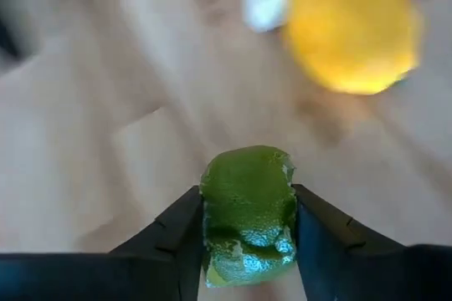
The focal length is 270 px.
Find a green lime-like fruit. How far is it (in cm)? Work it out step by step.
Position in the image: (247, 191)
Opposite edges: (245, 148), (252, 282)
Apparent span = √((252 - 245)² + (282 - 148)²) = 134 px
Real span ≈ 4.8 cm
Distance = focal length · real span / apparent span = 270 · 4.8 / 134 = 9.7 cm
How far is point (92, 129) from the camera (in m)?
0.17
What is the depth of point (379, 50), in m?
0.12
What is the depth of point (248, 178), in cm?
9.6
